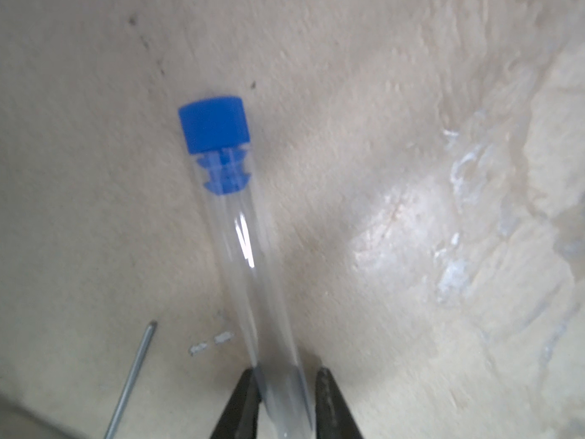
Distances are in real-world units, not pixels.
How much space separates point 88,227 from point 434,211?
0.102 m

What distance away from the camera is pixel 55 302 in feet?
0.283

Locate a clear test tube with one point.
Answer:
(246,251)

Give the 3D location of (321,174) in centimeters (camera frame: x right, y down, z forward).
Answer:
(0.8, -1.2, 8.1)

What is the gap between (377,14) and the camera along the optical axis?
72mm

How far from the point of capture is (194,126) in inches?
2.82

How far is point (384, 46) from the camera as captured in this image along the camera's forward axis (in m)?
0.074

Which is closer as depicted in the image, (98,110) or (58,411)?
(98,110)

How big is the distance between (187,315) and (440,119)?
9.2 cm

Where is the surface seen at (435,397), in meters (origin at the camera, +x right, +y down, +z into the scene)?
(0.051, 0.059, 0.100)

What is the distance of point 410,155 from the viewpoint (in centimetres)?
8.1

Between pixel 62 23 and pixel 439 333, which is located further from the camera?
pixel 439 333

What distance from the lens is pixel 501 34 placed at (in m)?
0.075

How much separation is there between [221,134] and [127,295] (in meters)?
0.056

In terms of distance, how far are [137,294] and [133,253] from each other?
0.013 meters

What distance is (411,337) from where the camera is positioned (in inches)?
3.71

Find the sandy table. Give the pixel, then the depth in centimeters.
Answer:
(403, 111), 7.8 centimeters

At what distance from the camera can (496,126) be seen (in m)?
0.080

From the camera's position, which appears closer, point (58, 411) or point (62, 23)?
point (62, 23)
